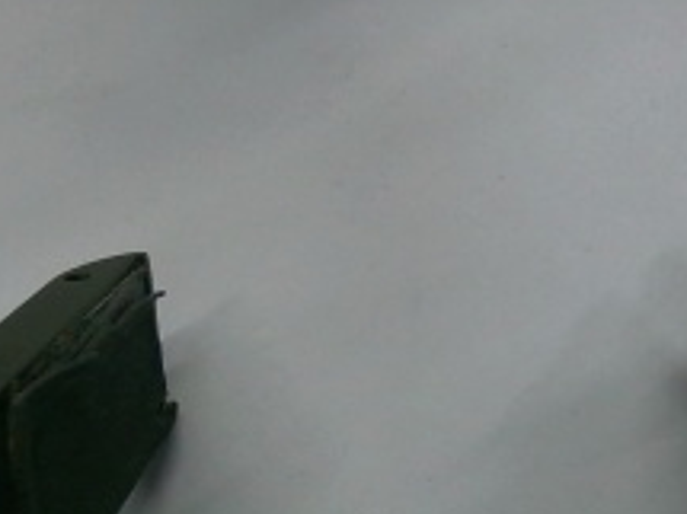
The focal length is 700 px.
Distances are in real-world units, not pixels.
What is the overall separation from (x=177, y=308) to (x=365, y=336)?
3.0 centimetres

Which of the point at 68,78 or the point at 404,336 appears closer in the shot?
the point at 404,336

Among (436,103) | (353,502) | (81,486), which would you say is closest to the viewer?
(81,486)

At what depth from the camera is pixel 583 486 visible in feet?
0.30

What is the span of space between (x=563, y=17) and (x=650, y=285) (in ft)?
0.20

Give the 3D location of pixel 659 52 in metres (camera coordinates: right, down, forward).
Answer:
(0.061, -0.039, 0.131)

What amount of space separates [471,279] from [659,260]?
0.03m

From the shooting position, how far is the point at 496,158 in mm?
121

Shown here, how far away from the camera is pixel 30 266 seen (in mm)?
115

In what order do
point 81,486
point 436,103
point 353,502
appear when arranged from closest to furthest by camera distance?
point 81,486, point 353,502, point 436,103

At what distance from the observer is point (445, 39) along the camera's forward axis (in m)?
0.14

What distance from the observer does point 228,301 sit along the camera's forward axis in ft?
0.36

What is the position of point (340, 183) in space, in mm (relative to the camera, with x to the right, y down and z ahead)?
(0, -12, 120)

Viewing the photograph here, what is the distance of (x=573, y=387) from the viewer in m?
0.10

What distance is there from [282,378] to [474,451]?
0.03 metres

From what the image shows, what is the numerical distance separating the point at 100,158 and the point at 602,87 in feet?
0.30

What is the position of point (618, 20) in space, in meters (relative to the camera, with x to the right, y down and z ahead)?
(0.054, -0.047, 0.136)

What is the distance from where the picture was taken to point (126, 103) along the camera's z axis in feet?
0.43

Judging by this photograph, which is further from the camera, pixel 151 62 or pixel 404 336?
pixel 151 62

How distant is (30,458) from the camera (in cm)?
6.3

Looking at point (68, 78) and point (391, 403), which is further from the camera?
point (68, 78)

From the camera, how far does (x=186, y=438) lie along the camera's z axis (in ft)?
0.33
